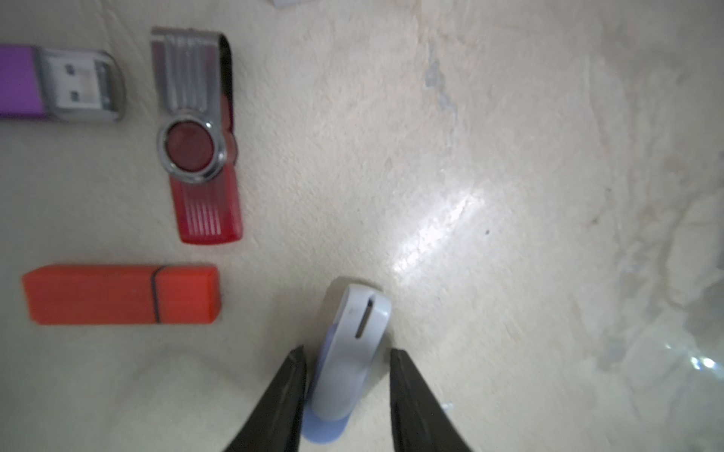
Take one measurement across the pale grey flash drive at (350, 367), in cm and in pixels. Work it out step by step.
Physical size ≈ 1.8 cm
Endpoints: (318, 356), (369, 374)
Apparent size = √((369 − 318)² + (374 − 356)²) = 54 px
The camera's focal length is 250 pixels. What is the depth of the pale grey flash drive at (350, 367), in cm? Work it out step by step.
Depth = focal length × physical size / apparent size = 250 × 1.8 / 54 = 8.3 cm
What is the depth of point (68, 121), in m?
0.07
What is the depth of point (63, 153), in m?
0.07
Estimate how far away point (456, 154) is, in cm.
8.3
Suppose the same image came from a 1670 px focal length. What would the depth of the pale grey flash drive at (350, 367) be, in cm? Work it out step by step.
Depth = focal length × physical size / apparent size = 1670 × 1.8 / 54 = 55.7 cm
